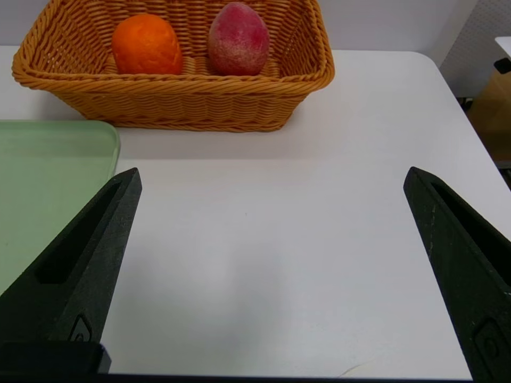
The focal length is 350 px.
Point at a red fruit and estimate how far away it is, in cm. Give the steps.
Position in the image: (237, 35)
Edge pixels: (208, 38), (269, 38)
Span in the image = 269 − 208 = 61 px
Physical span ≈ 6.7 cm
Distance from the camera = focal length × physical span ÷ span in the image = 350 × 6.7 ÷ 61 = 38.4 cm
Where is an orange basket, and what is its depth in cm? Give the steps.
Position in the image: (197, 100)
Edge pixels: (12, 65), (333, 65)
Span in the image = 333 − 12 = 321 px
Physical span ≈ 29.2 cm
Distance from the camera = focal length × physical span ÷ span in the image = 350 × 29.2 ÷ 321 = 31.8 cm
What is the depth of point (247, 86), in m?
0.303
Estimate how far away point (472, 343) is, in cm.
8.7
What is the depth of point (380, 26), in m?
0.476
